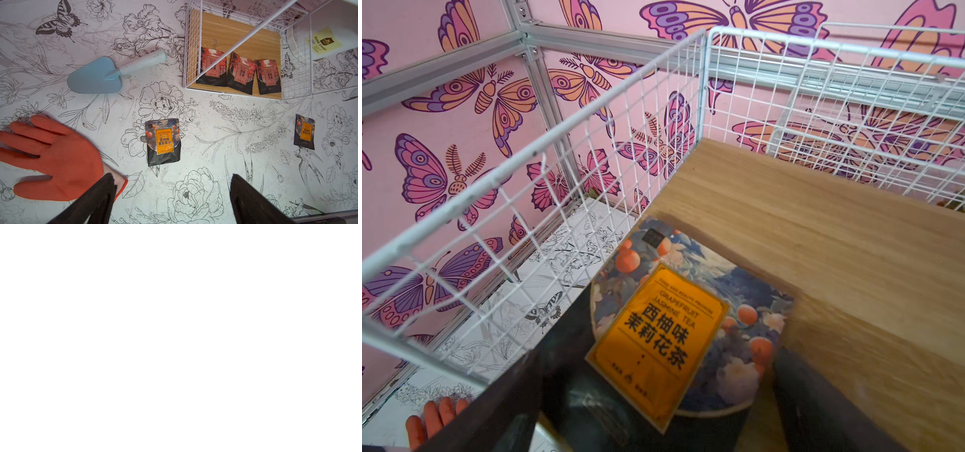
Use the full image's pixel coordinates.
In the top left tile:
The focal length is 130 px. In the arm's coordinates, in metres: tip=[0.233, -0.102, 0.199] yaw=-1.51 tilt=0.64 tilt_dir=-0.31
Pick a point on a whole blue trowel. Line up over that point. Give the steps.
Whole blue trowel: at (96, 77)
Going straight down, the gripper lands at: (151, 145)
Gap right in the picture ≈ -0.112 m
Gap up in the picture ≈ 0.132 m
Picture right, in the arm's axes = (cos(yaw), sin(yaw)) = (cos(-1.51), sin(-1.51)) = (0.061, -0.998)
Picture up, in the arm's axes = (-sin(yaw), cos(yaw)) = (0.998, 0.061)
Move = gap right × picture right + gap up × picture up = -0.112 × (0.061, -0.998) + 0.132 × (0.998, 0.061) = (0.125, 0.120) m
New position = tip + move = (0.233, -0.102) + (0.125, 0.120) = (0.358, 0.018) m
Distance to move = √(0.125² + 0.120²) = 0.173 m
Lined up already (within 0.02 m)? 0.173 ≥ 0.02, so no
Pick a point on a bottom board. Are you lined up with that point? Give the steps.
Bottom board: at (232, 34)
Going straight down, the gripper lands at: (151, 145)
Gap right in the picture ≈ 0.211 m
Gap up in the picture ≈ 0.267 m
Picture right, in the arm's axes = (cos(yaw), sin(yaw)) = (cos(-1.51), sin(-1.51)) = (0.061, -0.998)
Picture up, in the arm's axes = (-sin(yaw), cos(yaw)) = (0.998, 0.061)
Move = gap right × picture right + gap up × picture up = 0.211 × (0.061, -0.998) + 0.267 × (0.998, 0.061) = (0.279, -0.194) m
New position = tip + move = (0.233, -0.102) + (0.279, -0.194) = (0.512, -0.296) m
Distance to move = √(0.279² + (-0.194)²) = 0.340 m
Lined up (within 0.02 m)? 0.340 ≥ 0.02, so no
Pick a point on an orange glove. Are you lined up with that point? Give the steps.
Orange glove: at (54, 159)
Going straight down, the gripper lands at: (151, 145)
Gap right in the picture ≈ -0.171 m
Gap up in the picture ≈ -0.016 m
Picture right, in the arm's axes = (cos(yaw), sin(yaw)) = (cos(-1.51), sin(-1.51)) = (0.061, -0.998)
Picture up, in the arm's axes = (-sin(yaw), cos(yaw)) = (0.998, 0.061)
Move = gap right × picture right + gap up × picture up = -0.171 × (0.061, -0.998) + (-0.016) × (0.998, 0.061) = (-0.026, 0.170) m
New position = tip + move = (0.233, -0.102) + (-0.026, 0.170) = (0.207, 0.068) m
Distance to move = √((-0.026)² + 0.170²) = 0.172 m
Lined up (within 0.02 m)? 0.172 ≥ 0.02, so no
